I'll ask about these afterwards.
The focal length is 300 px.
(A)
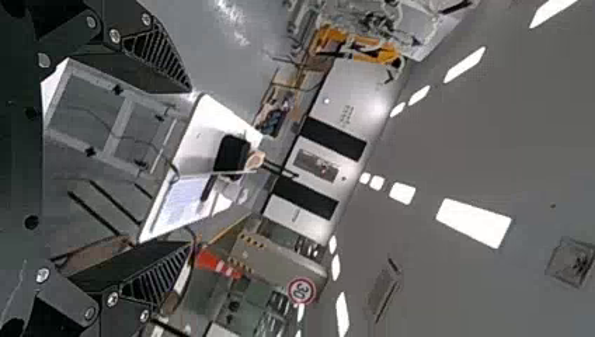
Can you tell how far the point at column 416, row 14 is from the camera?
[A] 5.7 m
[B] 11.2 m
A
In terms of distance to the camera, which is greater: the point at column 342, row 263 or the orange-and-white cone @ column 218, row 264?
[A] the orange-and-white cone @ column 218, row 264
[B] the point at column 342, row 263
B
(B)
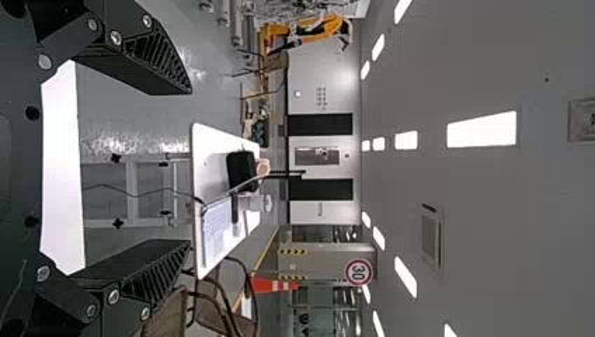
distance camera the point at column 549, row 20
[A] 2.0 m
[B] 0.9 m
A
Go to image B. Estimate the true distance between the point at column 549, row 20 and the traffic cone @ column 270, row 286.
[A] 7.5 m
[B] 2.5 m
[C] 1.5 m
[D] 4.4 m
D
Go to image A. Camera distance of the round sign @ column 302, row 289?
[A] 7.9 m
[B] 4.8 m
B
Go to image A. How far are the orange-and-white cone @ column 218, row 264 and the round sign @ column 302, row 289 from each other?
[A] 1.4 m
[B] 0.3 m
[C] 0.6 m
A
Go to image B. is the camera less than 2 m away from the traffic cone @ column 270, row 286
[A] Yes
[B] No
B
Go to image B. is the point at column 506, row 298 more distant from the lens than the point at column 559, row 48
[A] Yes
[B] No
A
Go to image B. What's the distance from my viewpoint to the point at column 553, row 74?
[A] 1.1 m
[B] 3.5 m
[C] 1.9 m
C
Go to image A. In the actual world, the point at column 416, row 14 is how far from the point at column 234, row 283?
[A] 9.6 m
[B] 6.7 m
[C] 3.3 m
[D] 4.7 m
A
